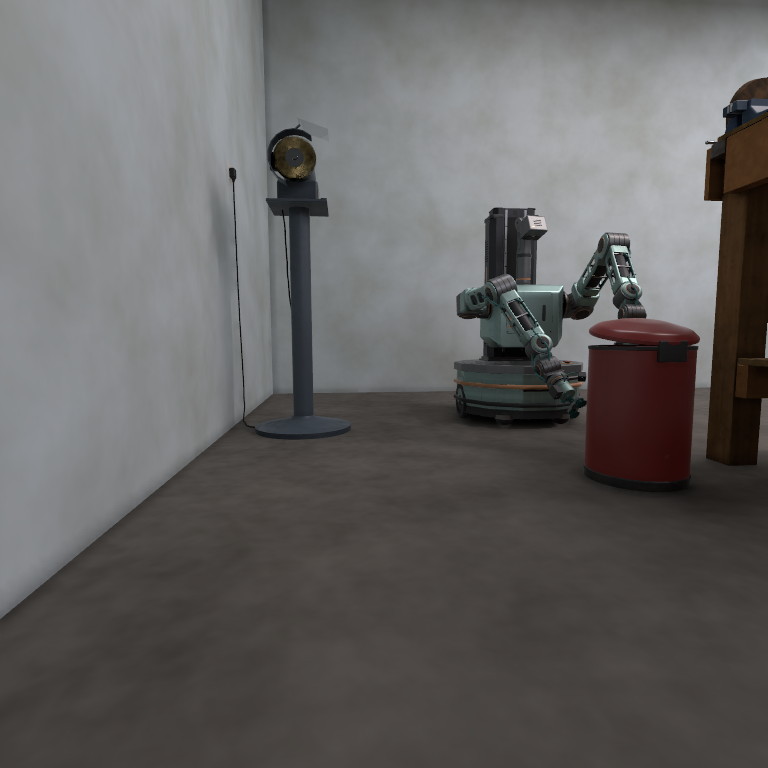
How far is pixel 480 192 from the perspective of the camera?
3.135m

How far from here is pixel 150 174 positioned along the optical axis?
3.836 feet

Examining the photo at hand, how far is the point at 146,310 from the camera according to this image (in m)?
1.135

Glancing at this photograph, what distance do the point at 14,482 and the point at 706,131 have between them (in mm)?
4125

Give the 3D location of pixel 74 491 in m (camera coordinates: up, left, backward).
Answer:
(-0.184, 0.530, -0.823)

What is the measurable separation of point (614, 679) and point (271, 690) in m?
0.371

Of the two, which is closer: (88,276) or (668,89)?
(88,276)

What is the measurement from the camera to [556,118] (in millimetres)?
3130

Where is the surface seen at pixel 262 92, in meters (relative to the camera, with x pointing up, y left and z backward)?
(1.747, 0.728, -2.882)

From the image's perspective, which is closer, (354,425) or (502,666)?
(502,666)

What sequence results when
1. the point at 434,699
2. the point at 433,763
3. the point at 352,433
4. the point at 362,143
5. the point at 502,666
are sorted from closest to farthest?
the point at 433,763 < the point at 434,699 < the point at 502,666 < the point at 352,433 < the point at 362,143

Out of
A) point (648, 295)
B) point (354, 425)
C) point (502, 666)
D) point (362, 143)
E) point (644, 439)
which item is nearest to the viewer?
point (502, 666)

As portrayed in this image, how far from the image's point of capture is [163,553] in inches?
32.86

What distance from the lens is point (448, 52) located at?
303.2cm

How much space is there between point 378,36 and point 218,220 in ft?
6.654

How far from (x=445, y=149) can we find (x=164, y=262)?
7.847 ft

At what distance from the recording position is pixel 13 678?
53.0 cm

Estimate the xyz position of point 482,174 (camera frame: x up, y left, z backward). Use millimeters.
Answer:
(1361, -640, -3125)

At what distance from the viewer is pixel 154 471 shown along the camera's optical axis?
1.170 metres

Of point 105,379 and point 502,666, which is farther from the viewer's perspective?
point 105,379

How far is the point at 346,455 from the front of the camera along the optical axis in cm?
151.3

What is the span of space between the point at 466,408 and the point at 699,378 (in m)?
2.268

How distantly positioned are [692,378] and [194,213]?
1478mm
